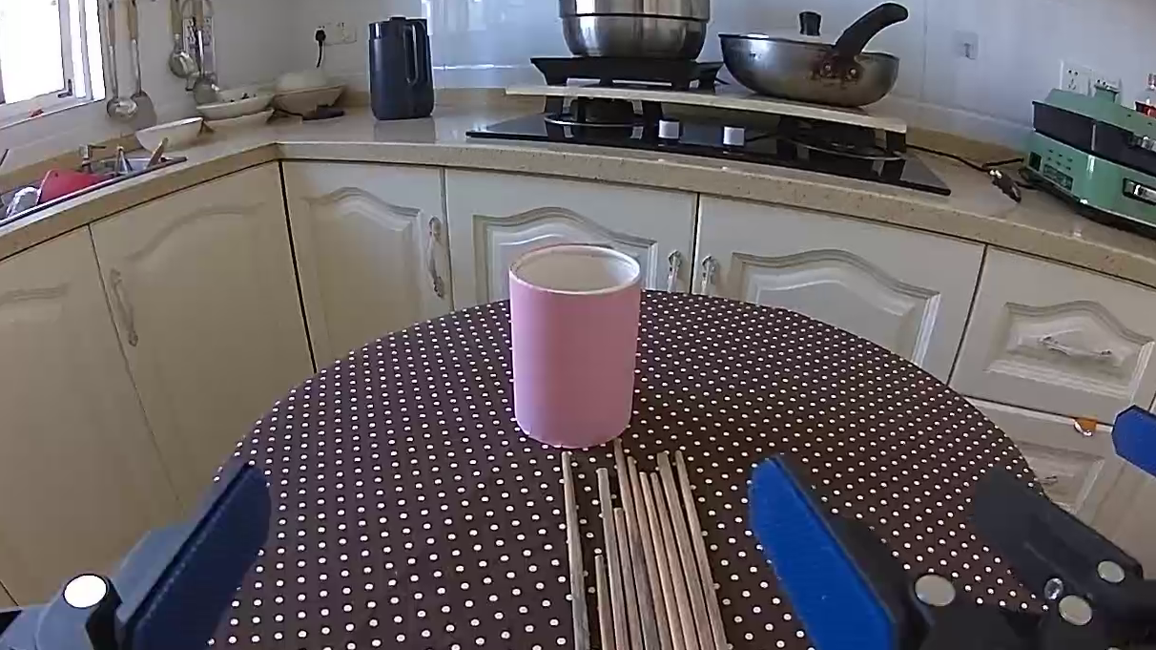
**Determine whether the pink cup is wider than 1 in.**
yes

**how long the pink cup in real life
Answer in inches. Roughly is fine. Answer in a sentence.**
A ruler laid along the pink cup would read about 5 in.

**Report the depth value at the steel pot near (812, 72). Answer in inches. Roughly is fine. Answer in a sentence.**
The picture puts the steel pot near (812, 72) at a depth of 29 in.

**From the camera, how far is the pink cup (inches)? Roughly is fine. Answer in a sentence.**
From the lens, the pink cup is about 13 in away.

